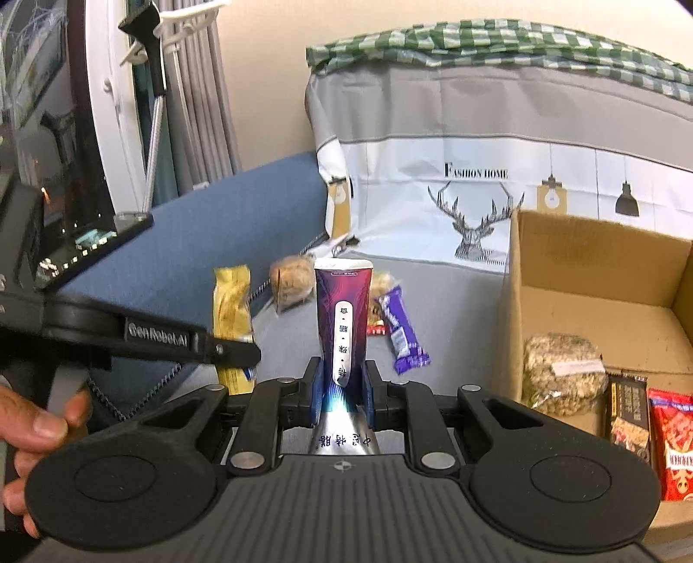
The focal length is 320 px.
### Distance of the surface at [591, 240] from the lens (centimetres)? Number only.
29.5

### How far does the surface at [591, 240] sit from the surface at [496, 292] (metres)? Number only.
0.157

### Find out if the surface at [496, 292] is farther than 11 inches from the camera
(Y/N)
Y.

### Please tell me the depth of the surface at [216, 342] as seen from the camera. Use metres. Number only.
0.183

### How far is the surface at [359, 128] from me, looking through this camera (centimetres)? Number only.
61.5

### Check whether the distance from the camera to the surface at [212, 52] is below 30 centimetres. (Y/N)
N.

